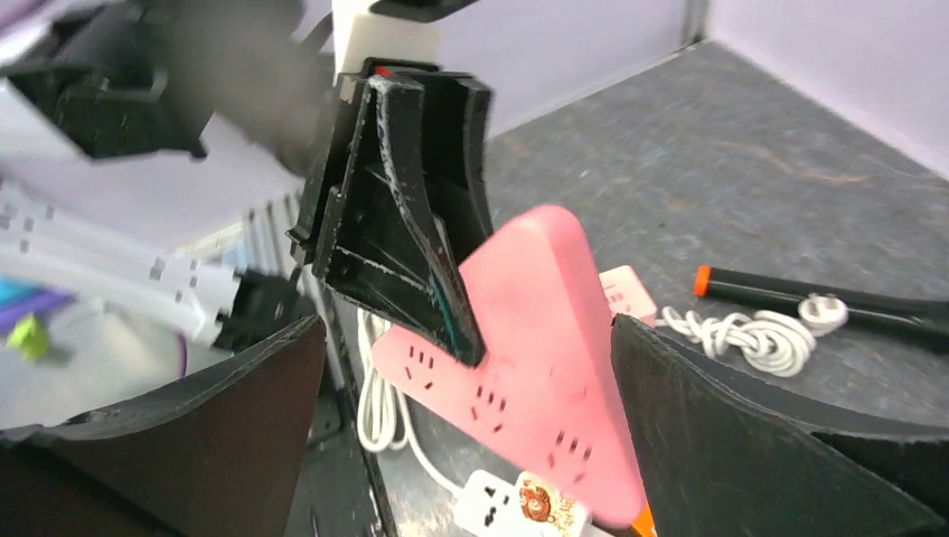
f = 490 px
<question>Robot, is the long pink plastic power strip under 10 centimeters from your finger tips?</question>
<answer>yes</answer>
